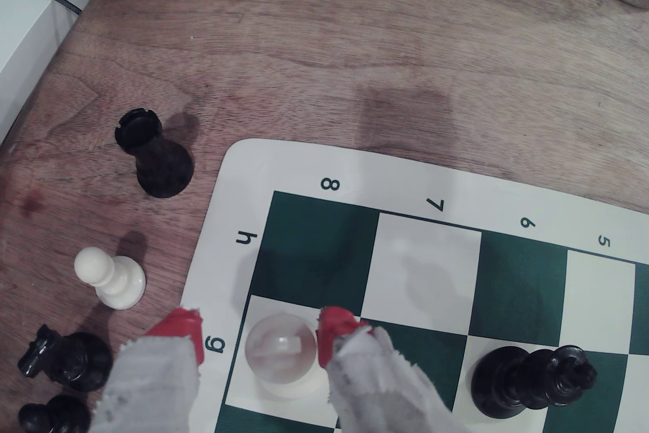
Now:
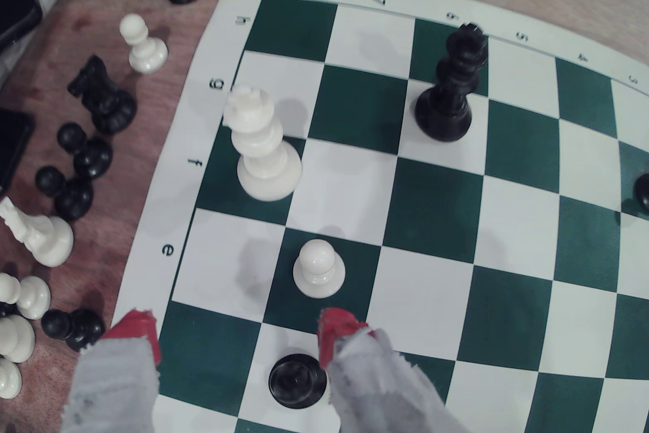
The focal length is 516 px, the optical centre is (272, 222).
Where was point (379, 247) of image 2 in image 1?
out of view
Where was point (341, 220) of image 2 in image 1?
out of view
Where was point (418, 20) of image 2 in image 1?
[484, 233]
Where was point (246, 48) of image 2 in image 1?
[253, 287]
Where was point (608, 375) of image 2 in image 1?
out of view
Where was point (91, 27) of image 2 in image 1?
[44, 216]
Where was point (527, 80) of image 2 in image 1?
[602, 310]
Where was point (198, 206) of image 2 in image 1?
out of view
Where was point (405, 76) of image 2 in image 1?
[464, 331]
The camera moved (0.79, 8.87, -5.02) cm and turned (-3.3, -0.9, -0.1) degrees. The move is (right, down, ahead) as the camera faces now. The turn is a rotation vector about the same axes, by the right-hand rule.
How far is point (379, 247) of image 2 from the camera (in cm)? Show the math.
Same point in image 1: out of view, so can't triangulate
Depth by eye ≈ 18.4 cm
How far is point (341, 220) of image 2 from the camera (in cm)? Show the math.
Same point in image 1: out of view, so can't triangulate
Depth by eye ≈ 18.9 cm
